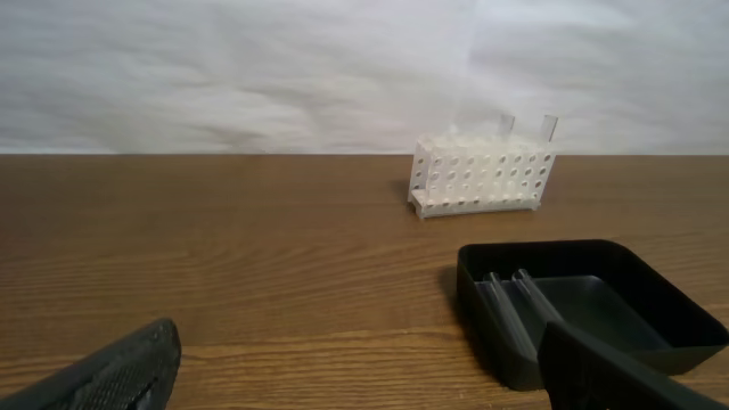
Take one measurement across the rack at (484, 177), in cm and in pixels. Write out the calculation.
Actual span ≈ 18.5 cm
Edge pixels: (411, 171), (553, 160)
Span in the image = √((553 − 411)² + (171 − 160)²) = 142 px
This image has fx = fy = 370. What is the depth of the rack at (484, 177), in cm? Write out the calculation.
Distance from the camera = focal length × actual span ÷ span in the image = 370 × 18.5 ÷ 142 = 48.2 cm
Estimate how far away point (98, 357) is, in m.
0.073
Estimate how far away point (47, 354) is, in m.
0.277
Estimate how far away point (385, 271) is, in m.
0.385
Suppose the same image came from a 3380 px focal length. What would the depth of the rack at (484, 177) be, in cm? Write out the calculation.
Distance from the camera = focal length × actual span ÷ span in the image = 3380 × 18.5 ÷ 142 = 440.4 cm
